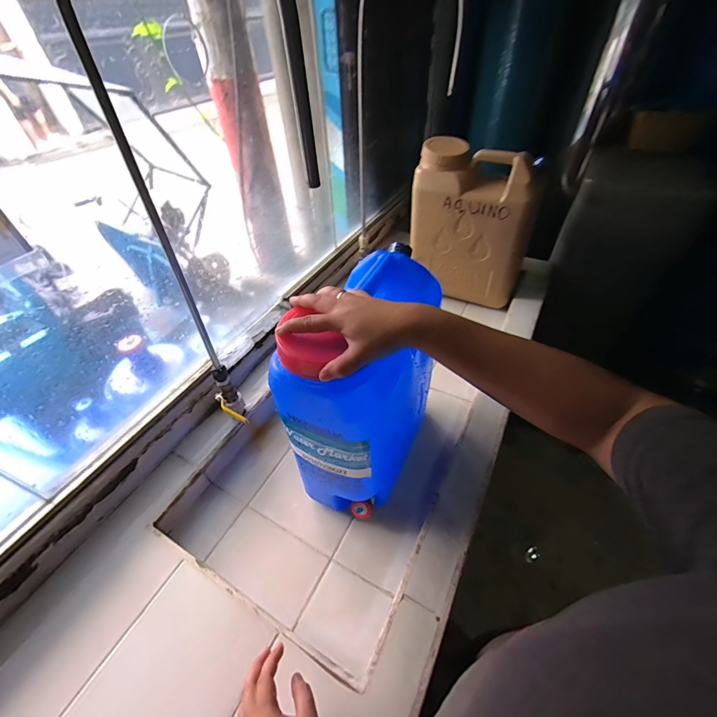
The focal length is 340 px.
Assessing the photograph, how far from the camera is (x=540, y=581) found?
1233mm

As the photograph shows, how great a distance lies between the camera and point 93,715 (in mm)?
463

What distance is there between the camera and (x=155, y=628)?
51.8 cm

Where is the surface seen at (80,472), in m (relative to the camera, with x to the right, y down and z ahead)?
(-0.475, 0.194, 0.589)

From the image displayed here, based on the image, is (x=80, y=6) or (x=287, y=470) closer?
(x=287, y=470)

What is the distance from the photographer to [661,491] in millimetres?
256

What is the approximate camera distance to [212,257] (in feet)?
8.59

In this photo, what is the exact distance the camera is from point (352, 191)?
118.3cm

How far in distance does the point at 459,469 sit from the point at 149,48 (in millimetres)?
2056

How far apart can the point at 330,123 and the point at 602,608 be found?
4.306 feet

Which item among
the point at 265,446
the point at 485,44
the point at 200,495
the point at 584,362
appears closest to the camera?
the point at 584,362

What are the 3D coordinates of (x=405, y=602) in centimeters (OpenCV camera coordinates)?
(7.0, 36.6, 51.6)

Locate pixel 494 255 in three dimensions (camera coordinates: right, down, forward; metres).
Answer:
(0.367, -0.278, 0.926)

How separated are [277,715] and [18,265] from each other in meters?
1.97

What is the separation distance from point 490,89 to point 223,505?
1519 mm

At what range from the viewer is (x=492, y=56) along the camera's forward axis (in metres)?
1.13

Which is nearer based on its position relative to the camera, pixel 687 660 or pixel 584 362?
pixel 687 660

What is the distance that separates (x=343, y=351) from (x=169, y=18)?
2.00 metres

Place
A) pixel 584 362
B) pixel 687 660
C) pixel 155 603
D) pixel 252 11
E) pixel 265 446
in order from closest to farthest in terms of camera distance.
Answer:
1. pixel 687 660
2. pixel 584 362
3. pixel 155 603
4. pixel 265 446
5. pixel 252 11

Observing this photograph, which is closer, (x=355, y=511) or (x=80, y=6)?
(x=355, y=511)

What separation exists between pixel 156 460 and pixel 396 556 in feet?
1.62

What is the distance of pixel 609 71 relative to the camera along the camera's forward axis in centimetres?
108.1

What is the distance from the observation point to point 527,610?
1061 millimetres
